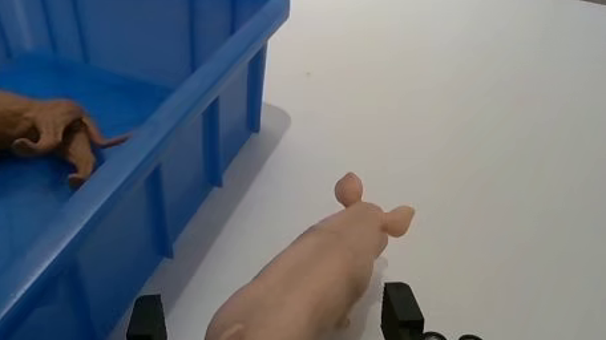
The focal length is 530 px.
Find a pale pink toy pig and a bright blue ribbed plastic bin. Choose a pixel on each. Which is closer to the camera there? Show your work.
Pale pink toy pig: at (301, 304), depth ≈ 14.7 cm
Bright blue ribbed plastic bin: at (186, 158), depth ≈ 20.9 cm
Compare the depths: 14.7 < 20.9
Closer to the camera: pale pink toy pig
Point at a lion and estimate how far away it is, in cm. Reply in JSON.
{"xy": [1, 124], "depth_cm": 23.6}
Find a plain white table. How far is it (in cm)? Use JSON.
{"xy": [501, 117], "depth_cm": 31.4}
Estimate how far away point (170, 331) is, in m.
0.199
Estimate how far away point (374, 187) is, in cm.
26.4
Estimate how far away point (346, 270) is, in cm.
16.1
